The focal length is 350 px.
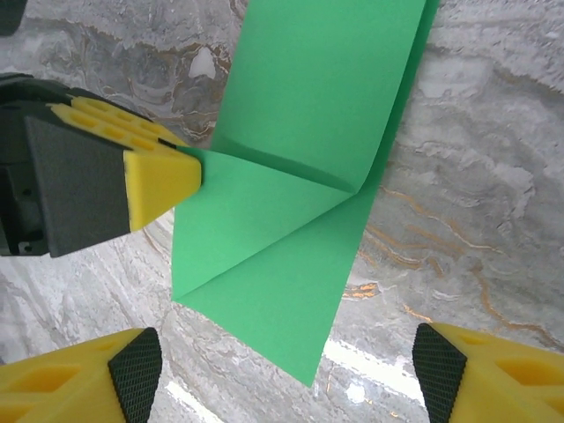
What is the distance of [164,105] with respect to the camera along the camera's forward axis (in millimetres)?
214

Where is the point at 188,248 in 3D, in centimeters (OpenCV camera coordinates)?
(-5.0, 1.9, 18.0)

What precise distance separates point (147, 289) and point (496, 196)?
200 millimetres

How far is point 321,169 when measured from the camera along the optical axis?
0.150 m

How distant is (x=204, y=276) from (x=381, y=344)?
0.091 m

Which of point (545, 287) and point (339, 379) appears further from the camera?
point (339, 379)

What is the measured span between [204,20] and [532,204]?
0.187 m

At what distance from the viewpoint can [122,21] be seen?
0.783 ft

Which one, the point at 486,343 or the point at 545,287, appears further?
the point at 545,287

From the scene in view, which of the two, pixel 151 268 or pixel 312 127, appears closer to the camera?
pixel 312 127

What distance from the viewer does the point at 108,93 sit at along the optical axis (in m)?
0.248

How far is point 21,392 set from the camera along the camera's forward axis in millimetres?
63

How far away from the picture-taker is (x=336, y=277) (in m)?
0.152

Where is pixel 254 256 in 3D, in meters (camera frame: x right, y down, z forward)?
(-0.015, 0.022, 0.173)

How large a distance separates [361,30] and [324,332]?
0.130 meters

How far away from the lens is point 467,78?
0.125m

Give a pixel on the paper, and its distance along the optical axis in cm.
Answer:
(291, 230), 15.3 cm

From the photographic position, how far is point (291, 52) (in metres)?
0.158
